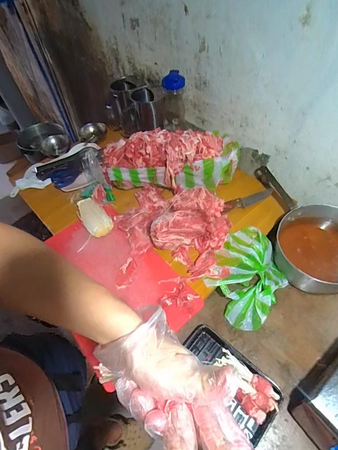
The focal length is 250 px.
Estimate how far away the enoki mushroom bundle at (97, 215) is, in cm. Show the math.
Edges: (79, 200), (107, 234)
Physical span ≈ 13.1 cm
Apparent span = √((107 - 79)² + (234 - 200)²) = 44 px
Distance = focal length · physical span / apparent span = 250 · 13.1 / 44 = 74.4 cm
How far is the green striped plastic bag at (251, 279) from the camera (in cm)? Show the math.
Edges: (270, 243), (224, 316)
Physical span ≈ 23.1 cm
Apparent span = √((270 - 224)² + (316 - 243)²) = 86 px
Distance = focal length · physical span / apparent span = 250 · 23.1 / 86 = 67.2 cm
